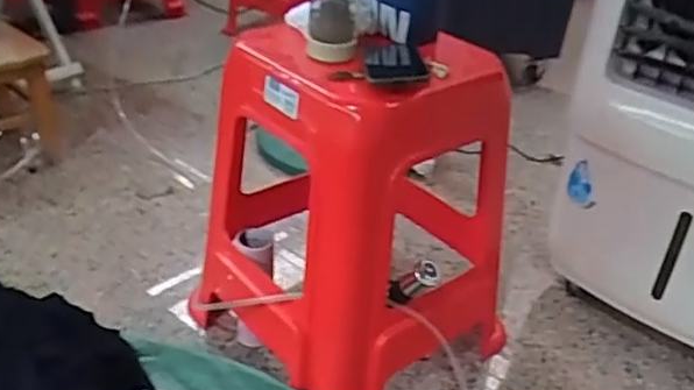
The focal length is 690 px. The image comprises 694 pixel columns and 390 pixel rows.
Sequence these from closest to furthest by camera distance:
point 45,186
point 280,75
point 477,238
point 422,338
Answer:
point 280,75
point 422,338
point 477,238
point 45,186

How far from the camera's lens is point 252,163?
1.597 metres

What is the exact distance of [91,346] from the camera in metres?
0.974

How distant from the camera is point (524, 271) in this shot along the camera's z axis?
1341 millimetres

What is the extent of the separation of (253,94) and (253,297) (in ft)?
0.959

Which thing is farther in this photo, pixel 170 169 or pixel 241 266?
pixel 170 169

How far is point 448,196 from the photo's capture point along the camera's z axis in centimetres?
163.4

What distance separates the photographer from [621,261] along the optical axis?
115.0 centimetres

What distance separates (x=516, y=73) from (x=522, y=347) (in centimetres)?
104.7

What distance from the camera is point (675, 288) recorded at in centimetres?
110.7

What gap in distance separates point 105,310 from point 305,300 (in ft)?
1.490

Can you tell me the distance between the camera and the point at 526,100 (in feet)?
6.427

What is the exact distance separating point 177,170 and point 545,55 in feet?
4.541

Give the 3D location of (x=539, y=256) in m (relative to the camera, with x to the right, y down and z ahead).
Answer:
(0.390, 0.125, 1.379)

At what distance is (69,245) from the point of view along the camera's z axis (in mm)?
1309

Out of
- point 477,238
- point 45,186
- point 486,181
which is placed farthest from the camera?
point 45,186

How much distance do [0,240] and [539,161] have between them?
1.250m

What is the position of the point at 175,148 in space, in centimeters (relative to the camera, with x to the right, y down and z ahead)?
(-40.4, -10.9, 161.8)

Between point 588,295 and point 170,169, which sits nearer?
point 588,295

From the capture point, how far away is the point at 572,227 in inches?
46.12

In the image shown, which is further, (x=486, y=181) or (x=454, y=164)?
(x=454, y=164)

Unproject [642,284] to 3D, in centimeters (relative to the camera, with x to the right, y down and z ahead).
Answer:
(48.7, 14.8, 112.3)

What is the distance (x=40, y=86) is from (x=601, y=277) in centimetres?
118.5
